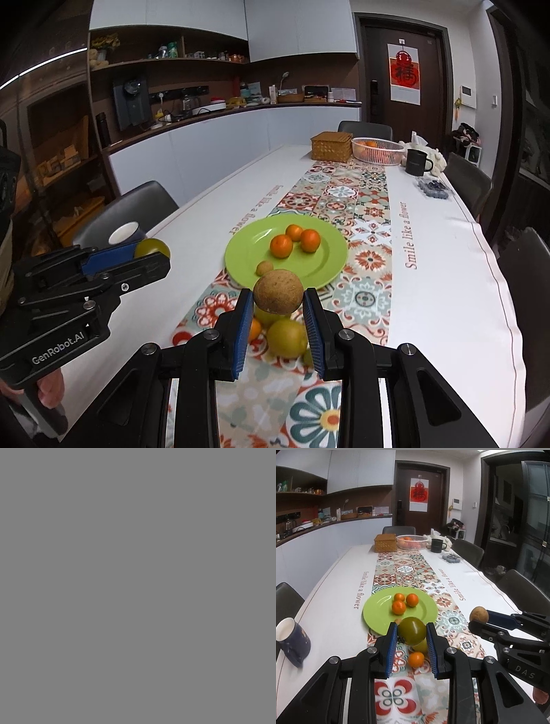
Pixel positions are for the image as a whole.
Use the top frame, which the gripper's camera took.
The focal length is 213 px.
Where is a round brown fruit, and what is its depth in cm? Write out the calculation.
Pixel: (279, 291)
Edge pixels: (254, 285), (301, 298)
Apparent span = √((301 − 254)² + (298 − 285)²) = 49 px
Real span ≈ 2.8 cm
Depth = focal length × real span / apparent span = 213 × 2.8 / 49 = 12.2 cm
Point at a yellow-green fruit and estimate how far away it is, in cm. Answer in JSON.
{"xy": [287, 338], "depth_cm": 21.8}
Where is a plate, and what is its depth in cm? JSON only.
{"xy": [248, 252], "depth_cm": 40.3}
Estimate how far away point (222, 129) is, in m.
1.384
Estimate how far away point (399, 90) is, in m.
1.545
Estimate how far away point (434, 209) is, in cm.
49.0
